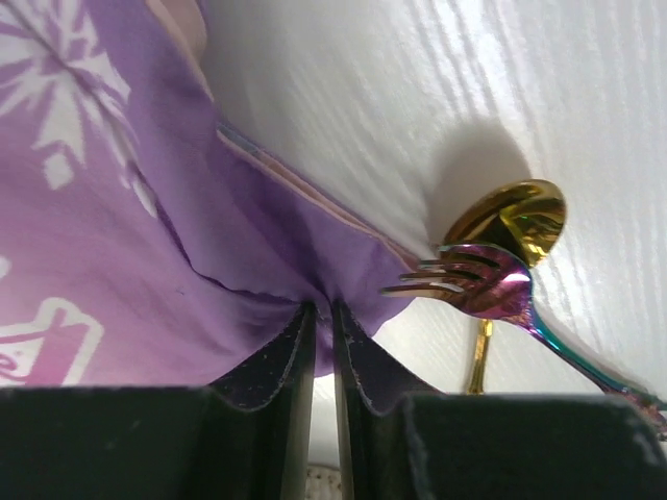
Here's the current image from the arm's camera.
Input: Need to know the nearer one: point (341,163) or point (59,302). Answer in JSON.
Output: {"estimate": "point (341,163)"}
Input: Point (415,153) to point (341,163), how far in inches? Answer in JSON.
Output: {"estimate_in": 0.8}
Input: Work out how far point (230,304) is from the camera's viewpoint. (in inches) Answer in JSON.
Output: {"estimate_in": 5.7}
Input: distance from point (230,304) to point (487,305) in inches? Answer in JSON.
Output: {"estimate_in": 3.5}
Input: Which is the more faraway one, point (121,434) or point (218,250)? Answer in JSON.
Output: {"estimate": "point (218,250)"}
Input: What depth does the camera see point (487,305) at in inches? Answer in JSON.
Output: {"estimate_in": 5.3}
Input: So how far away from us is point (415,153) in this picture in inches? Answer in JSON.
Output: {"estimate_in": 4.5}
